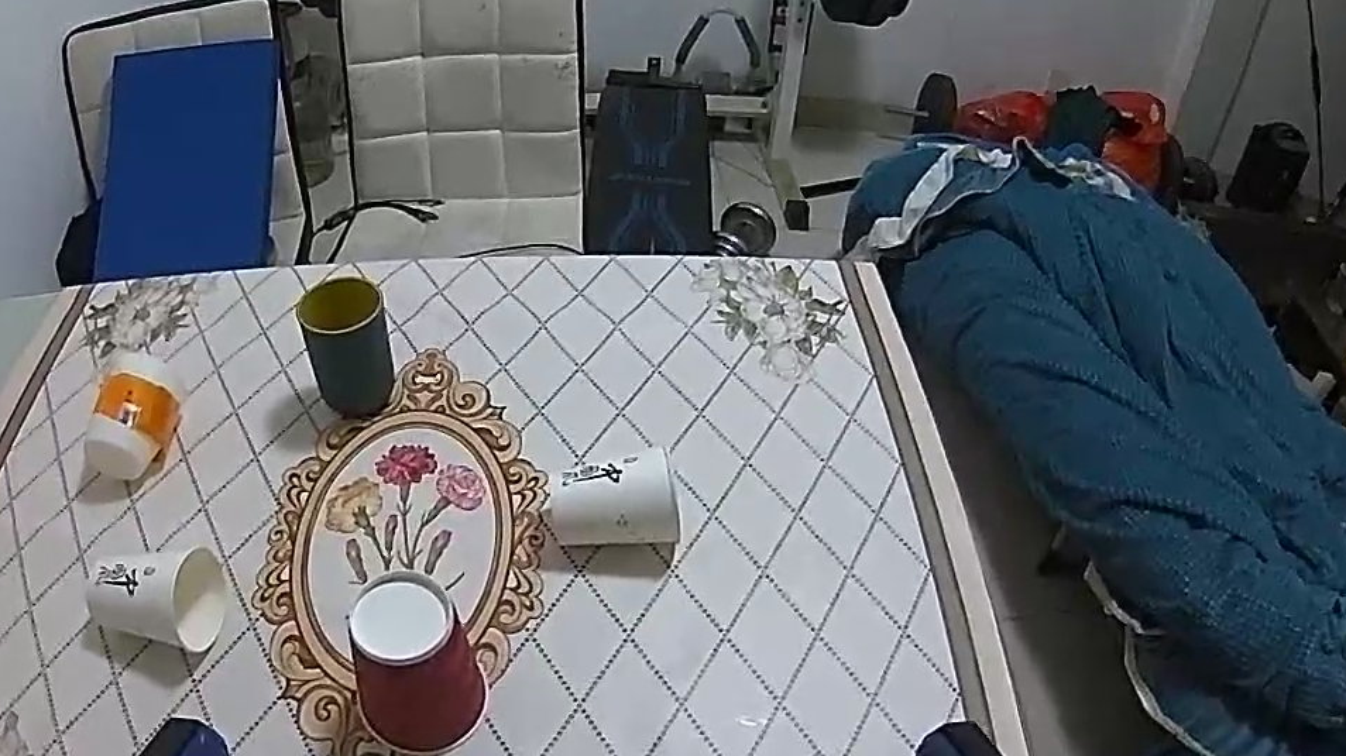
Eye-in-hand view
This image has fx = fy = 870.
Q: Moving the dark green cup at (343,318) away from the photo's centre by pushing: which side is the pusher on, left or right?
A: right
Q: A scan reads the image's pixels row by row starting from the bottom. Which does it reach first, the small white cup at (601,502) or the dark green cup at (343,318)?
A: the small white cup
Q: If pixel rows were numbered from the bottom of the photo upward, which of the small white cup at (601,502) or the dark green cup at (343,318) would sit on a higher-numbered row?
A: the dark green cup
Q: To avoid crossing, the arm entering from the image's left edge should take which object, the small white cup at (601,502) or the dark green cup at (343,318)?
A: the dark green cup
